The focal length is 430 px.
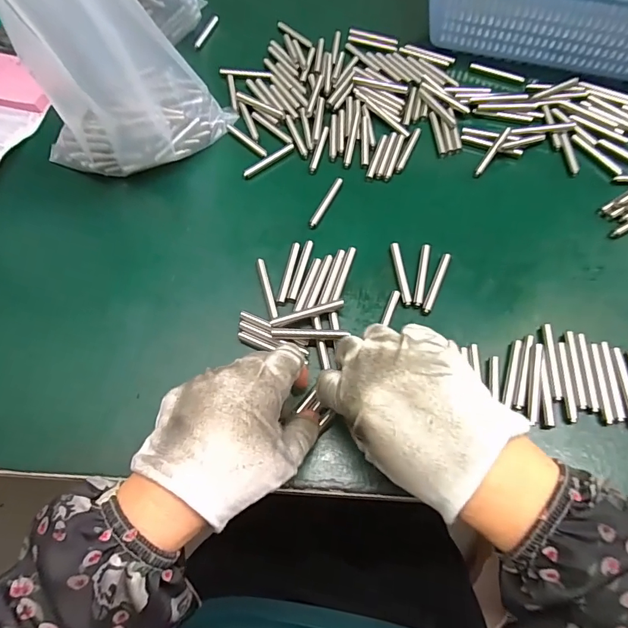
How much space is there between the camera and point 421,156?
418 millimetres

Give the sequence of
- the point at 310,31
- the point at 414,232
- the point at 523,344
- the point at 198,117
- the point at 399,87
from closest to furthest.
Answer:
the point at 523,344 < the point at 414,232 < the point at 198,117 < the point at 399,87 < the point at 310,31

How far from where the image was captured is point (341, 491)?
28.3 cm

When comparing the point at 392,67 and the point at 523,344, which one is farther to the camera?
the point at 392,67

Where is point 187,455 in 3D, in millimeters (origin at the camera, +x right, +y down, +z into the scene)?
(-66, 74, 225)

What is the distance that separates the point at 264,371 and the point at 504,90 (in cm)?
40.8

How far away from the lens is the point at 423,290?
0.344 meters

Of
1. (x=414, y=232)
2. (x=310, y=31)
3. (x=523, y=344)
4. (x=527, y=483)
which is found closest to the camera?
(x=527, y=483)

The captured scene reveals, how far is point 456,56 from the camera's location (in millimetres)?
487

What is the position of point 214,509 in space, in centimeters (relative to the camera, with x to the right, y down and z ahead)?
(-5.0, 9.9, 21.8)

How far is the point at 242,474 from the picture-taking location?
22.7 cm

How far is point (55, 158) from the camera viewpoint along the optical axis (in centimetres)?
41.9

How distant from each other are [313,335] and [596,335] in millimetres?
212

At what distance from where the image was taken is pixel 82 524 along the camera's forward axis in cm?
21.3

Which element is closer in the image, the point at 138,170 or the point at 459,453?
the point at 459,453

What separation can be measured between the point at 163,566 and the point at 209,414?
7.5cm

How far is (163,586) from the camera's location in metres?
0.217

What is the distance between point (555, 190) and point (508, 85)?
0.483 feet

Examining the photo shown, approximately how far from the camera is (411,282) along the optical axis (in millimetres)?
349

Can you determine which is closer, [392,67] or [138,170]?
[138,170]

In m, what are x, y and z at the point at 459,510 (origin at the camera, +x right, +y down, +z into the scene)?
(0.071, 0.095, 0.210)

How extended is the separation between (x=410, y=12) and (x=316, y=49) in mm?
163

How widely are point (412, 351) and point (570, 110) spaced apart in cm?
36.0
